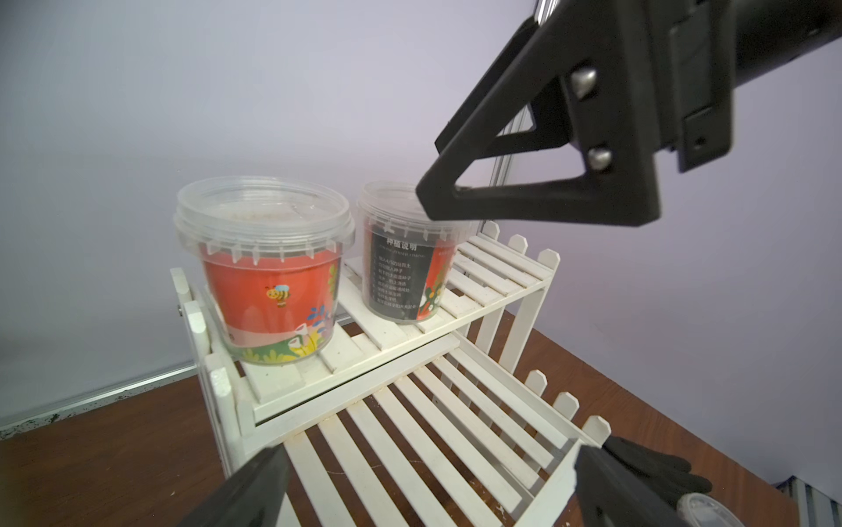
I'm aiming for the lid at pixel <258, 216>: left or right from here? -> left
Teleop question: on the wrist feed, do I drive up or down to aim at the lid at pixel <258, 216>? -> up
